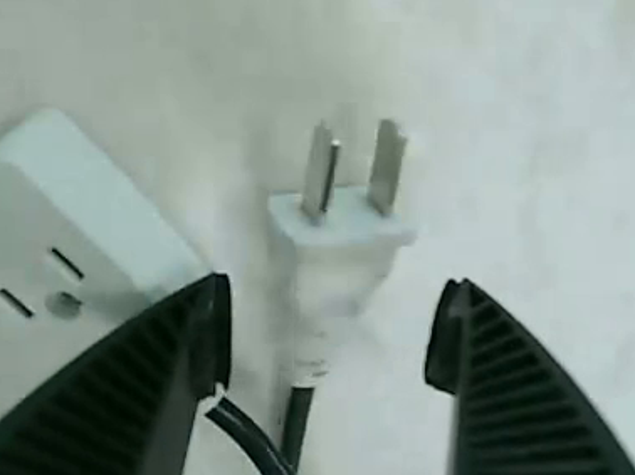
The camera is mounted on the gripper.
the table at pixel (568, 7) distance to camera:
117 millimetres
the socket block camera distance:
131 millimetres
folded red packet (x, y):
not found
